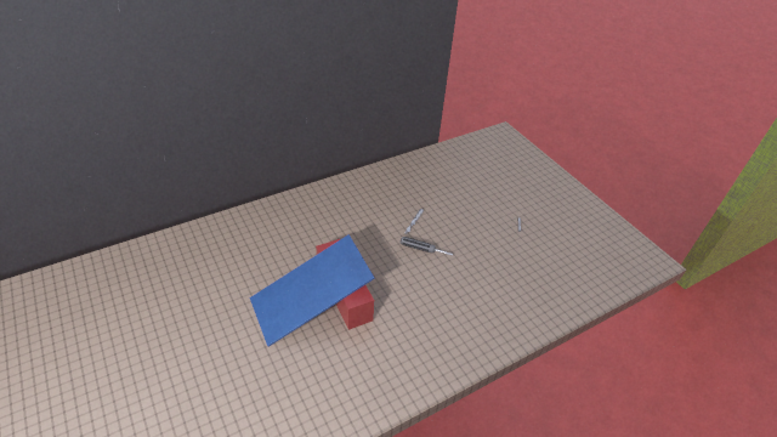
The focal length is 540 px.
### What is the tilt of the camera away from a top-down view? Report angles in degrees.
46°

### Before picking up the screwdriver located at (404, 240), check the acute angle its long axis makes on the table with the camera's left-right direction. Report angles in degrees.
19°

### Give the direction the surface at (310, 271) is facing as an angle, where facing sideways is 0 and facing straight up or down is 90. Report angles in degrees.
66°

